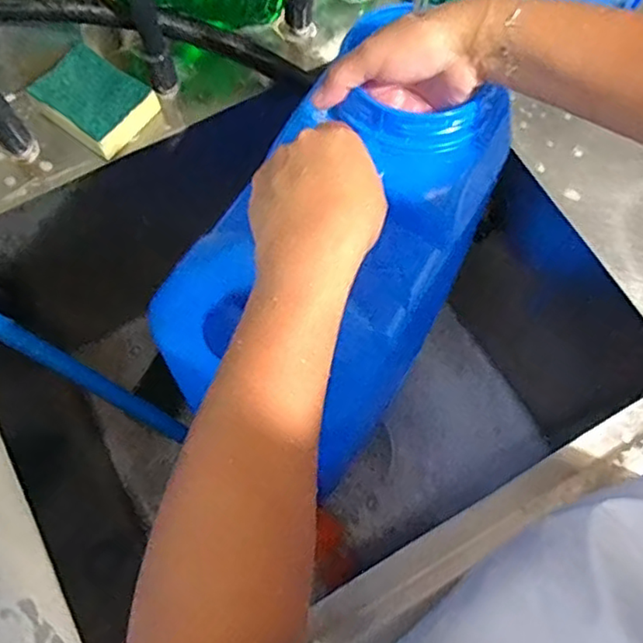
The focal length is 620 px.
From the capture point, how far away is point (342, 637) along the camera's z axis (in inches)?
18.23

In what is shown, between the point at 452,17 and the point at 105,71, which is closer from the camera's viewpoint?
the point at 452,17

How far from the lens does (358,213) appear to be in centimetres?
34.2

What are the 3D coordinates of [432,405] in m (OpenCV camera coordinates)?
(0.150, 0.114, 0.849)

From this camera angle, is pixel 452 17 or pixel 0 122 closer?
pixel 452 17

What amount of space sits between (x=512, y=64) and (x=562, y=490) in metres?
0.322

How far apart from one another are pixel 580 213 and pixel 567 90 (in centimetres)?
22.4

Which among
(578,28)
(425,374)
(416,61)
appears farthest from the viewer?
(425,374)

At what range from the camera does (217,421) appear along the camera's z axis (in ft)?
0.931

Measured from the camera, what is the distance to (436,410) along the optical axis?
84.7cm

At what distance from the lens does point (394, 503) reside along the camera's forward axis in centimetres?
81.4

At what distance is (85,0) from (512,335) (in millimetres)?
660

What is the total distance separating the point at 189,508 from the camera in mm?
273

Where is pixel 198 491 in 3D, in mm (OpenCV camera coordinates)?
(-55, 75, 275)

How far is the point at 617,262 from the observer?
22.19 inches

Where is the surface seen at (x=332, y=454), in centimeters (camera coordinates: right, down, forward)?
(1.4, 17.4, 81.7)

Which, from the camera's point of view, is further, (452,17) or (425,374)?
(425,374)

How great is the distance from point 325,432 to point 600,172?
1.480ft

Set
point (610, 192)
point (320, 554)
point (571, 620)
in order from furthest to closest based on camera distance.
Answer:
point (320, 554) > point (610, 192) > point (571, 620)

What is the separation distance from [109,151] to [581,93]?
405mm

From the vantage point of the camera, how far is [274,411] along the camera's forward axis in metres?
0.289

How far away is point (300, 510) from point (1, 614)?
30.8cm

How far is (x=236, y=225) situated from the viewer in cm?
39.7
